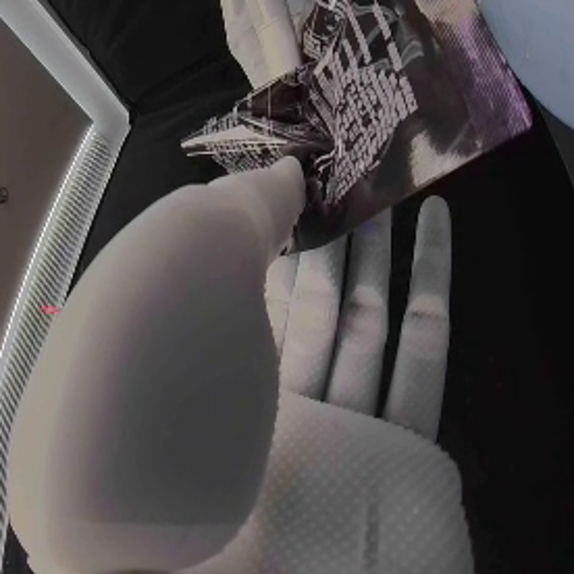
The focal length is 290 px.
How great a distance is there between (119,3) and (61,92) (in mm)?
467

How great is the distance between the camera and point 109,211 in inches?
43.70

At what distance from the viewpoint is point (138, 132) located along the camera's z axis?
123.2cm

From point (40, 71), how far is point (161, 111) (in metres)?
0.656

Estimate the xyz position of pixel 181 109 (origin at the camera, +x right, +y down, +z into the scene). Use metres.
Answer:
(-0.466, -0.664, 1.125)

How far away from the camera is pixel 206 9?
2.902ft

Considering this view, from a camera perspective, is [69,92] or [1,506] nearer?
[1,506]

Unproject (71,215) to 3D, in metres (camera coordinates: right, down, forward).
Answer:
(-1.006, -0.260, 1.039)

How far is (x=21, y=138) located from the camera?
0.780m

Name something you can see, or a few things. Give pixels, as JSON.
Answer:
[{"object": "packet", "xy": [385, 92]}]

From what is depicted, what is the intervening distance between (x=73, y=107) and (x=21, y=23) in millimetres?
462

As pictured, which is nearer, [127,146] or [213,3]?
[213,3]

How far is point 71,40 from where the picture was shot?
0.911 metres

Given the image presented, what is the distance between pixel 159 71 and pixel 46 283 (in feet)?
3.275

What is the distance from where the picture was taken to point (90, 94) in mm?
1066

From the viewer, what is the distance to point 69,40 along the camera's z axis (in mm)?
901

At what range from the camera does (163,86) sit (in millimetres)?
1177
